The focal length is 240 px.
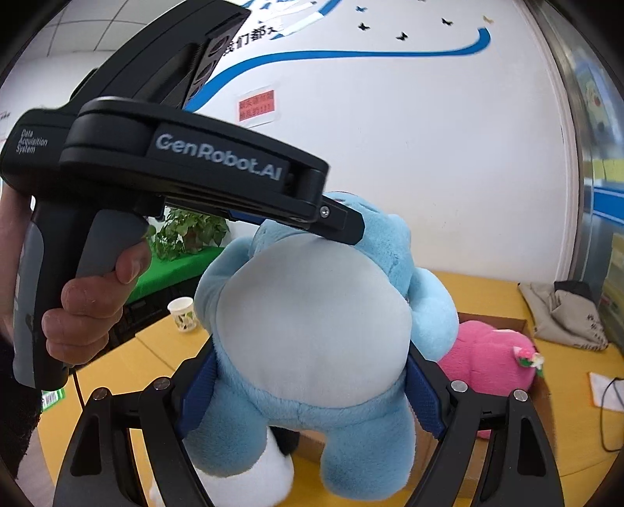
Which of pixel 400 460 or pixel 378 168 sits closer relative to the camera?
pixel 400 460

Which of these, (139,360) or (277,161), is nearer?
(277,161)

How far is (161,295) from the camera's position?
3.303 feet

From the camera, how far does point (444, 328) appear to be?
0.12 meters

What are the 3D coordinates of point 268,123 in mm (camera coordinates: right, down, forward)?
(-190, -670, 944)

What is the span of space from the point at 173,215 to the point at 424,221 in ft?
3.96

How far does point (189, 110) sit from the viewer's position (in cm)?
110.3

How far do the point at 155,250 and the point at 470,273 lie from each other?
1.56 m

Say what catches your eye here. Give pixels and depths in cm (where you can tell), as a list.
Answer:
- potted plant [186,234]
- white panda plush [252,480]
- pale belly [312,311]: 9.5 cm
- pink plush [484,358]: 27.0 cm

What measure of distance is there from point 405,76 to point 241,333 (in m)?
1.00

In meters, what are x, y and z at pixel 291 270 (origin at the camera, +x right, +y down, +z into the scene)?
(-0.008, 0.001, 0.101)

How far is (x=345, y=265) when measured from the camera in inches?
4.00

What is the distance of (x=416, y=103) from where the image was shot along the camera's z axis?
0.66m

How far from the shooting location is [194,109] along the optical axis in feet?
3.59

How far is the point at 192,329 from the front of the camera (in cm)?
52.9

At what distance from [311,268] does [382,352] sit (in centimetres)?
4.6

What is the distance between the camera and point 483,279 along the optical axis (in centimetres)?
72.3

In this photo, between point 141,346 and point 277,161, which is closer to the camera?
point 277,161
